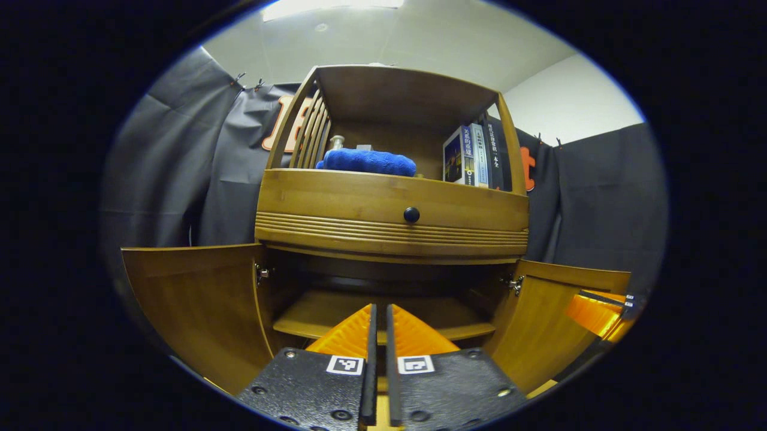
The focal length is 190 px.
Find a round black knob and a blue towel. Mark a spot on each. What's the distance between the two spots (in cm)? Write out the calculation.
Round black knob: at (411, 213), depth ≈ 29.6 cm
Blue towel: at (344, 159), depth ≈ 33.2 cm
Gap across the image ≈ 16.2 cm
Depth gap = 33.2 - 29.6 = 3.6 cm
Straight-line distance = √(gap across the image² + depth gap²) = √(16.2² + 3.6²) = 16.6 cm
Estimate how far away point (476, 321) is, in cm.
39.8
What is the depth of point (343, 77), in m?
0.417
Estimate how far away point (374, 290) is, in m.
0.635
